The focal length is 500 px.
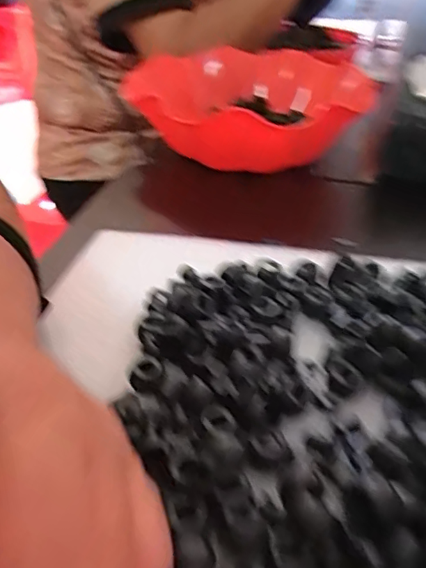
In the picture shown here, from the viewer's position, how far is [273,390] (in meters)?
0.22

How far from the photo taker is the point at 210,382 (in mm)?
220

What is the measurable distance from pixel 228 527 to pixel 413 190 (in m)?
0.35

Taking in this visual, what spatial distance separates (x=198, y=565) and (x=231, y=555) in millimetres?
12

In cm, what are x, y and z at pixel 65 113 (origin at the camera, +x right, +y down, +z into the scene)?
(-21.7, -24.8, 75.6)

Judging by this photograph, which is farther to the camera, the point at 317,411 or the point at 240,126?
the point at 240,126

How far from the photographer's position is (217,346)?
24.2 cm

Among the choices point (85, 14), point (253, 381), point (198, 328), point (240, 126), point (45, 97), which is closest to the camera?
point (253, 381)

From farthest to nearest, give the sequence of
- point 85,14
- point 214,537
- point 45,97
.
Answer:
point 45,97, point 85,14, point 214,537

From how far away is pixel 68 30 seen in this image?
71.0 cm

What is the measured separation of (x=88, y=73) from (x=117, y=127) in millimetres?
79

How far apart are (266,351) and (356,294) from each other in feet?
0.23

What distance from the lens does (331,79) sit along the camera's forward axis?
1.708 ft

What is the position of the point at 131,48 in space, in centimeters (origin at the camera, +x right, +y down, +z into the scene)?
(-9.8, -28.4, 63.0)

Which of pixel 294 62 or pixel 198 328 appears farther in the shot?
pixel 294 62

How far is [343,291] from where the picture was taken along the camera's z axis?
11.10 inches

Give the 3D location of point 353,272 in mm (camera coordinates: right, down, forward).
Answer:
(81, -6, 289)

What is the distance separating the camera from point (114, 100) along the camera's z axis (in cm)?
74.9

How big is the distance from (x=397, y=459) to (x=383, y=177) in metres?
0.30

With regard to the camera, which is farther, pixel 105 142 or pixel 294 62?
pixel 105 142

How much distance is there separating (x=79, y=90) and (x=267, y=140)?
438 mm

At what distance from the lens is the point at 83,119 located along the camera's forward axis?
2.465 ft

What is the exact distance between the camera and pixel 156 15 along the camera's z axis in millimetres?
589
